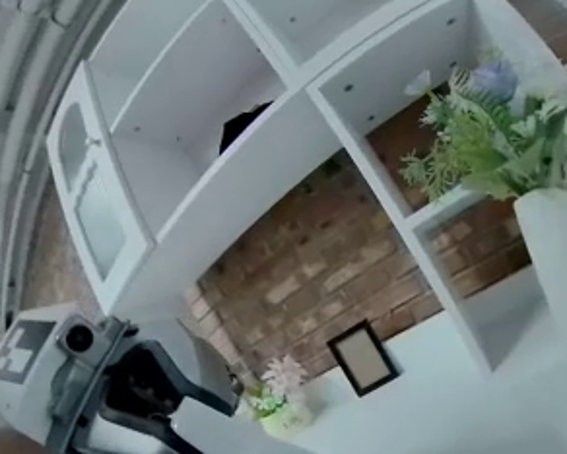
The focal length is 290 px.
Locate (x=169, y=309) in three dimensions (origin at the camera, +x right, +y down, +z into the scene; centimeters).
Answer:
(-35.4, 23.3, 88.9)

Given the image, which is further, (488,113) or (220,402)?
(488,113)

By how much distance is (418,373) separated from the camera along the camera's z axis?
48.1cm

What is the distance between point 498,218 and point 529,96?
48.1 centimetres

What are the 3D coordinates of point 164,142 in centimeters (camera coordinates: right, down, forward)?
(-32.2, -23.2, 83.4)

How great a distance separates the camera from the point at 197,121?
83.5 centimetres

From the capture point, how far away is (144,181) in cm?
70.7

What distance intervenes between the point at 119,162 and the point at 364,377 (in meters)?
0.735

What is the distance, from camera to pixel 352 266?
0.706 meters

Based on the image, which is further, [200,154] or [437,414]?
[200,154]

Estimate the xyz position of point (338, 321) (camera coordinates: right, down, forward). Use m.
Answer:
(0.137, 0.240, 0.724)

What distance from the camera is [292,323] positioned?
80.1cm

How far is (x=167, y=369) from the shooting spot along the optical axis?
142 mm

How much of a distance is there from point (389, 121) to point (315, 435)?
713 millimetres

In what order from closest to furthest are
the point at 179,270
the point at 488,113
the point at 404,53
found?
the point at 488,113 → the point at 404,53 → the point at 179,270

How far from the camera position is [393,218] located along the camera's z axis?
36.9 centimetres

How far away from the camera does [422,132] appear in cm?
61.4

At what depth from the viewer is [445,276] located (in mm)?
375

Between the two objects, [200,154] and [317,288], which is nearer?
[317,288]

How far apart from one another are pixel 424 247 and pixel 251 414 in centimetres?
58.5

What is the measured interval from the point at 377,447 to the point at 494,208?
0.534 m

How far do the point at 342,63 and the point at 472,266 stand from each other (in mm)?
474

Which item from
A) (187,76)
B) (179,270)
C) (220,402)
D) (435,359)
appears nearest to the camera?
(220,402)
